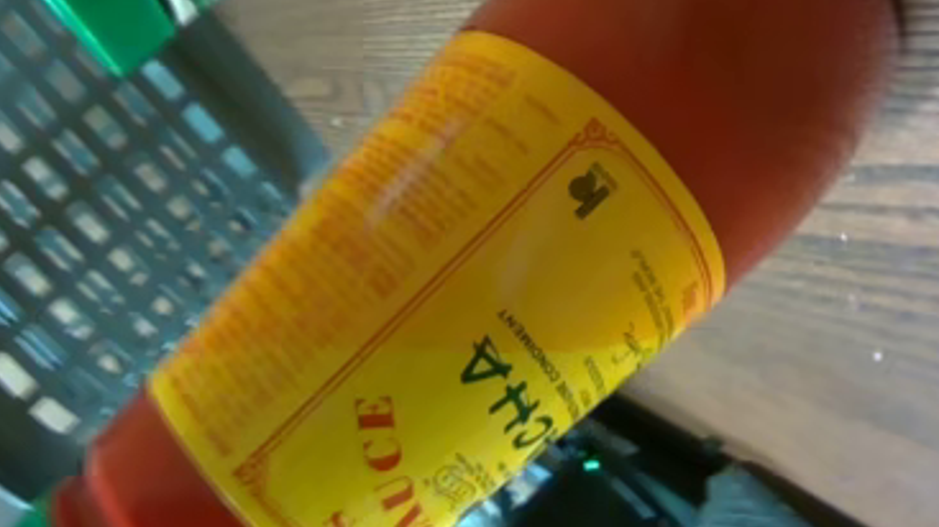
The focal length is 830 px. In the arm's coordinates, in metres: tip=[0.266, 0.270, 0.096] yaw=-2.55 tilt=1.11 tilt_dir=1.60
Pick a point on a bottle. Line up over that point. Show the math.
Bottle: at (615, 139)
Spot straight below the gripper: (689, 171)
Offset right in the image ≈ -0.010 m
Offset up in the image ≈ -0.001 m
Image right, in the arm's axes = (cos(yaw), sin(yaw)) = (cos(-2.55), sin(-2.55)) = (-0.830, -0.558)
Image up, in the arm's axes = (-sin(yaw), cos(yaw)) = (0.558, -0.830)
Move = offset right * image right + offset up * image up = -0.010 * (-0.830, -0.558) + (-0.001) * (0.558, -0.830) = (0.008, 0.006) m
Target = tip + move = (0.266, 0.270) + (0.008, 0.006) = (0.274, 0.276) m
Length of the move = sqrt(0.008^2 + 0.006^2) = 0.010 m
Already lined up (within 0.02 m)? 0.010 < 0.02, so yes
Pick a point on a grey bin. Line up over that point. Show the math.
Grey bin: at (14, 203)
Spot straight below the gripper: (689, 171)
Offset right in the image ≈ -0.239 m
Offset up in the image ≈ -0.367 m
Image right, in the arm's axes = (cos(yaw), sin(yaw)) = (cos(-2.55), sin(-2.55)) = (-0.830, -0.558)
Image up, in the arm's axes = (-sin(yaw), cos(yaw)) = (0.558, -0.830)
Move = offset right * image right + offset up * image up = -0.239 * (-0.830, -0.558) + (-0.367) * (0.558, -0.830) = (-0.006, 0.438) m
Target = tip + move = (0.266, 0.270) + (-0.006, 0.438) = (0.260, 0.708) m
Length of the move = sqrt((-0.006)^2 + 0.438^2) = 0.438 m
Already lined up (within 0.02 m)? 0.438 >= 0.02, so no
